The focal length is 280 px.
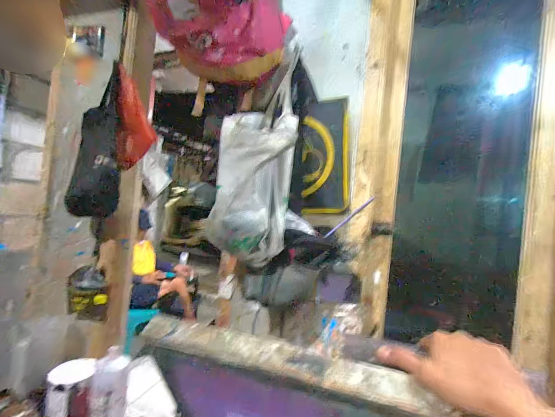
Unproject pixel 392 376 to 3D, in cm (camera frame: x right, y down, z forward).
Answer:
(13.2, 19.3, 32.2)

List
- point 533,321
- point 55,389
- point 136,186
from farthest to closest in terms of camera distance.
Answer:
point 136,186 → point 55,389 → point 533,321

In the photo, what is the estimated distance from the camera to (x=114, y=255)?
944 millimetres

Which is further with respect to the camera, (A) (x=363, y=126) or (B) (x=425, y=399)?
(A) (x=363, y=126)

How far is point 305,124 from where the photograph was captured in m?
0.717

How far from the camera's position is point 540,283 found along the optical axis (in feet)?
2.058

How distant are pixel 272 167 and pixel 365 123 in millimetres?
266

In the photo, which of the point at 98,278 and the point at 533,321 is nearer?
the point at 533,321

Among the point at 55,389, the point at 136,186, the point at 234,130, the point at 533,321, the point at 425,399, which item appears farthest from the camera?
the point at 136,186

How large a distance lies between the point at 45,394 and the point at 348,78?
3.592ft

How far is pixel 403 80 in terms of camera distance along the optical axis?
742 mm

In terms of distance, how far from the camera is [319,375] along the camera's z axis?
1.105ft

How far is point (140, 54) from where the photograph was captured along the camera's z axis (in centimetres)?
99.1

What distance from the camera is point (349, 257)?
695mm

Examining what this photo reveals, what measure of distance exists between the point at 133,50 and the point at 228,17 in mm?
548

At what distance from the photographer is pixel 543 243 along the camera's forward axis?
2.051 ft

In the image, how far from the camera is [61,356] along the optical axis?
866 mm

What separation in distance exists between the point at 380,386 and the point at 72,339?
973mm

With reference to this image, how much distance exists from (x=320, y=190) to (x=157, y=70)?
829 millimetres

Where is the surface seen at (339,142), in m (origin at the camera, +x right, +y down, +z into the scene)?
(0.154, -0.165, 0.699)

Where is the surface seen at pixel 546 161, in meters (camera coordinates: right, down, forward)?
(0.599, -0.105, 0.625)

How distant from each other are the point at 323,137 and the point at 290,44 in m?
0.266

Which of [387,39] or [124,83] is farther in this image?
[124,83]
